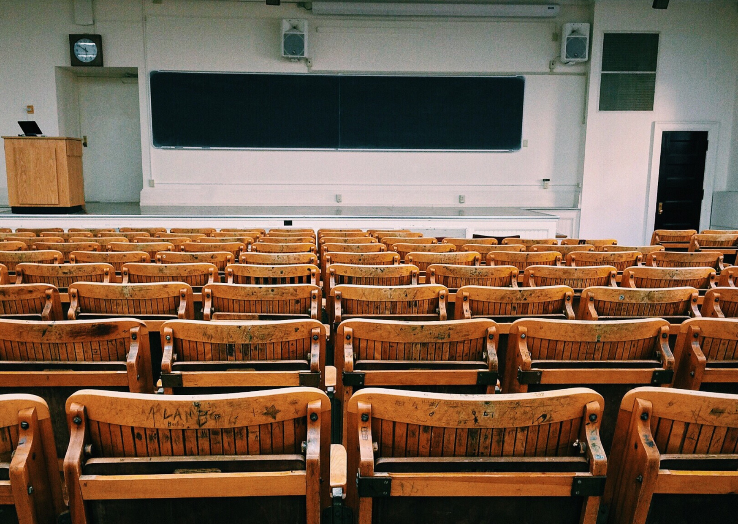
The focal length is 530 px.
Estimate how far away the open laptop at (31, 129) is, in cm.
772.1
